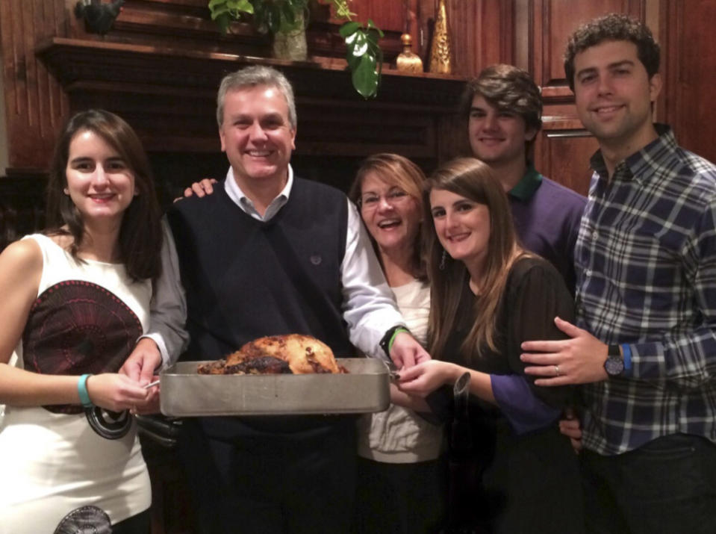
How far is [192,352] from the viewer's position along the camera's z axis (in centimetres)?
182

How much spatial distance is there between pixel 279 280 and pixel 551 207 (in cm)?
82

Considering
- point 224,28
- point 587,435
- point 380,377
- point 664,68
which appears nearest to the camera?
point 380,377

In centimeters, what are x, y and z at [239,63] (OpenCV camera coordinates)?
(-44, -76, 267)

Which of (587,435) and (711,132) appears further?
(711,132)

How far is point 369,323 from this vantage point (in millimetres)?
1785

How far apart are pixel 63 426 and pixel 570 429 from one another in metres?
1.14

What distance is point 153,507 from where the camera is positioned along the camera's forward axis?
8.41 feet

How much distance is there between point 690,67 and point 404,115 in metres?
1.24

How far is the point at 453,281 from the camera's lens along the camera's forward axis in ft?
5.85

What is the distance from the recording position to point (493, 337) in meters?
1.62

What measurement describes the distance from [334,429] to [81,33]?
167 cm

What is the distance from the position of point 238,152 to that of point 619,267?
0.94m

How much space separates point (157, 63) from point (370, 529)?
1.72 metres

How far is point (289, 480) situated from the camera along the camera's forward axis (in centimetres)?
170

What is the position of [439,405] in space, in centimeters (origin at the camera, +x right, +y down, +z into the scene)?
(20, 33, 174)

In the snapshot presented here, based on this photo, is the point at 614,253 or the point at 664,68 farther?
the point at 664,68

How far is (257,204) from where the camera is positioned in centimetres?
183

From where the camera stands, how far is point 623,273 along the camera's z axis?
158 centimetres

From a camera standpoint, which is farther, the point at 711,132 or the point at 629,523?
the point at 711,132

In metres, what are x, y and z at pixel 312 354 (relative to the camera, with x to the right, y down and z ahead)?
(-0.10, 0.18, 1.51)

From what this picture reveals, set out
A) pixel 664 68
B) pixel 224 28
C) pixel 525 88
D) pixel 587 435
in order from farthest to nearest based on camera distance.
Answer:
1. pixel 664 68
2. pixel 224 28
3. pixel 525 88
4. pixel 587 435

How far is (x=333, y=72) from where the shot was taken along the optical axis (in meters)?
2.88
